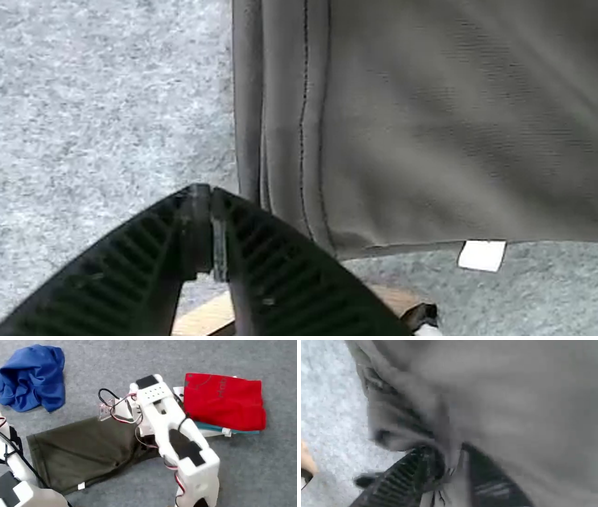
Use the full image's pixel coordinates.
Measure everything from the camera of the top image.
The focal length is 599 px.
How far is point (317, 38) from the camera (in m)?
0.170
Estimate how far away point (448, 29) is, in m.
0.172
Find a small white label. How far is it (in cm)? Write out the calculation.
Pixel: (479, 254)
Opposite edges: (458, 256), (503, 256)
Size in pixels = 503 − 458 = 45 px
Real size ≈ 1.8 cm
Distance from the camera = focal length × real size / size in pixels = 599 × 1.8 / 45 = 24.0 cm
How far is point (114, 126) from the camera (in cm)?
18.5
